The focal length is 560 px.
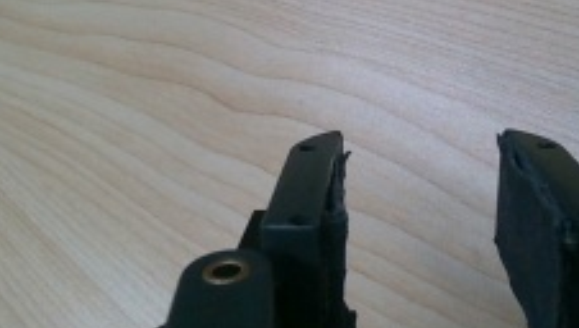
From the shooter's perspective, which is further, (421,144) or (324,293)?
(421,144)

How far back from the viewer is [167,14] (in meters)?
0.230

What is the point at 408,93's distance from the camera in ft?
0.546

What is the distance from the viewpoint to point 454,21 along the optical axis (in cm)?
17.0

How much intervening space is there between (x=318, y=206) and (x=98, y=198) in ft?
0.464

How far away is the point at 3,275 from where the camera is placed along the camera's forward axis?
203mm

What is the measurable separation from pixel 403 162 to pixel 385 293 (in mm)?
37

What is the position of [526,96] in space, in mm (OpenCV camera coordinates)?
(67, -19, 149)

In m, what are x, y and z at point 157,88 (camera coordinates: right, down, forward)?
(-0.047, -0.028, 0.213)

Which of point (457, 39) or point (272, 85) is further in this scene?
point (272, 85)

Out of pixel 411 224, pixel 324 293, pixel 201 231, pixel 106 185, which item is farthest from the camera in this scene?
pixel 106 185

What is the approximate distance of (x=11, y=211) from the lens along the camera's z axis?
0.709 ft

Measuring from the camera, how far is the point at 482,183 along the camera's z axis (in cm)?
14.5

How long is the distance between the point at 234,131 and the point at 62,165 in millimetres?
69

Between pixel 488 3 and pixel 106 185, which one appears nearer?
pixel 488 3

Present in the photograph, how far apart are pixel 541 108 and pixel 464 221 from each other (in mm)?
39

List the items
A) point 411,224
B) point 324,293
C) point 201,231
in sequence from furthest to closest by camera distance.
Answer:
point 201,231
point 411,224
point 324,293

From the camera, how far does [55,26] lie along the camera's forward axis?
0.844 feet

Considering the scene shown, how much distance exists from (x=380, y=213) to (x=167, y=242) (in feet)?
0.223

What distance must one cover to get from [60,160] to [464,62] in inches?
5.85

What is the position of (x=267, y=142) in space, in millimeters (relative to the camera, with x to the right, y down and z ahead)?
(-6, -7, 181)

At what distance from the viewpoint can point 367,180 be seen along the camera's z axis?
0.160 meters

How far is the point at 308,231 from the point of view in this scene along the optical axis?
7.2cm
